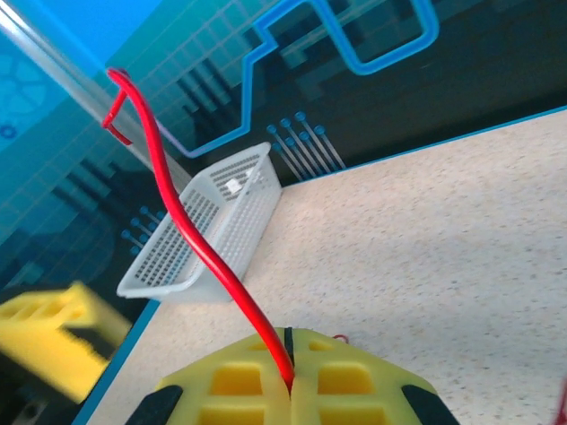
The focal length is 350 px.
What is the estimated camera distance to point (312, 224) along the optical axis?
608 mm

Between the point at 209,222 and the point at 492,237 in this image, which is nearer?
the point at 492,237

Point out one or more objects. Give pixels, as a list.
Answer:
- red cable [188, 233]

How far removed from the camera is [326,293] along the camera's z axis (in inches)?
18.87

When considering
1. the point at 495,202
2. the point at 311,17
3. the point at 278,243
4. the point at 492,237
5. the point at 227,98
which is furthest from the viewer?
the point at 227,98

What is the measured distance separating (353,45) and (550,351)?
0.438 meters

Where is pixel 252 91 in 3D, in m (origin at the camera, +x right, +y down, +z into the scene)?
(-0.056, -0.219, 0.639)

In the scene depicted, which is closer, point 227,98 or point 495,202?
point 495,202

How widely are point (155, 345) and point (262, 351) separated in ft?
2.155

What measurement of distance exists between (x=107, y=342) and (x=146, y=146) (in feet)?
2.596

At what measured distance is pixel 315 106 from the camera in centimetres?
61.2

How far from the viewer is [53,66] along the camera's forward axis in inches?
28.67

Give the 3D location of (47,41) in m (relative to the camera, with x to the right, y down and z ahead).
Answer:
(-0.483, -0.349, 0.718)

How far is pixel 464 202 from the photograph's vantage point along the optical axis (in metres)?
0.441

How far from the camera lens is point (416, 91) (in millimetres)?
525

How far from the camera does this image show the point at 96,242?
0.754m

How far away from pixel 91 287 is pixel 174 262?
0.578 feet

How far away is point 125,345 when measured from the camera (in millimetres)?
732
